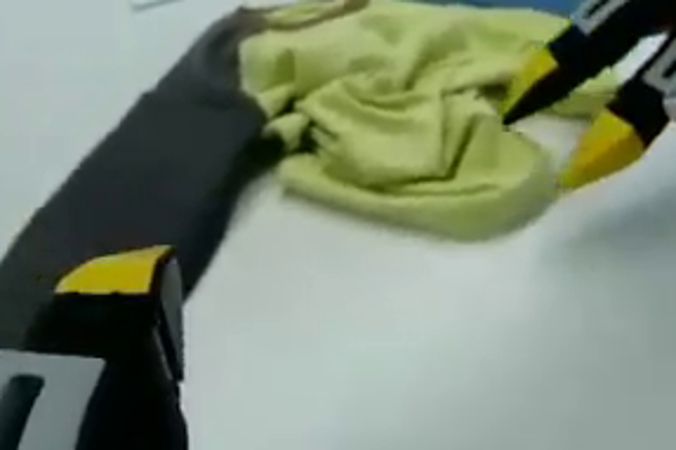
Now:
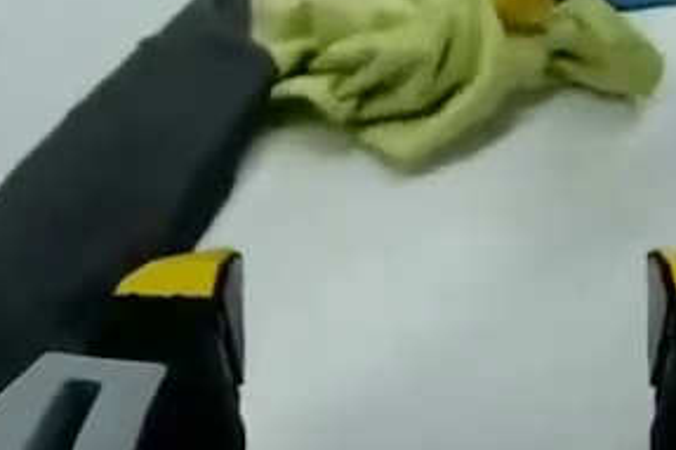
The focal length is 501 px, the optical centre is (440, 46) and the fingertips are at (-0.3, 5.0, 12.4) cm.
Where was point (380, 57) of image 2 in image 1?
[364, 100]
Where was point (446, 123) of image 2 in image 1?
[429, 160]
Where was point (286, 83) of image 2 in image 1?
[271, 128]
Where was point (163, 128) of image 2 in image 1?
[162, 180]
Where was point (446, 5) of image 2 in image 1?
[427, 45]
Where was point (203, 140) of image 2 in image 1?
[199, 190]
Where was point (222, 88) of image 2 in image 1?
[215, 139]
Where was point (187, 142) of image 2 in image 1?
[184, 193]
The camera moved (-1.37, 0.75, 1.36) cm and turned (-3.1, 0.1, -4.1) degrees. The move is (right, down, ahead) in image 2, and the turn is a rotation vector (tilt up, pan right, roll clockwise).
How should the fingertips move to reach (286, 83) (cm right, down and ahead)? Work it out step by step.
In image 1: (271, 128)
Lens distortion: too large to triangulate
Estimated depth ≈ 25.1 cm
Right of the camera ≈ -8.0 cm
Down from the camera ≈ 1.9 cm
From the fingertips = (right, down, depth) - fingertips = (-8.0, 1.9, 25.1) - (-0.3, 5.0, 12.4) = (-7.7, -3.1, 12.7) cm
If I closed now, would that point be between the fingertips? no
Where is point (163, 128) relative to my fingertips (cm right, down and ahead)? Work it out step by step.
In image 1: (162, 180)
Lens distortion: too large to triangulate
Estimated depth ≈ 23.1 cm
Right of the camera ≈ -14.5 cm
Down from the camera ≈ 4.3 cm
From the fingertips = (right, down, depth) - fingertips = (-14.5, 4.3, 23.1) - (-0.3, 5.0, 12.4) = (-14.2, -0.7, 10.7) cm
If I closed now, would that point be between the fingertips? no
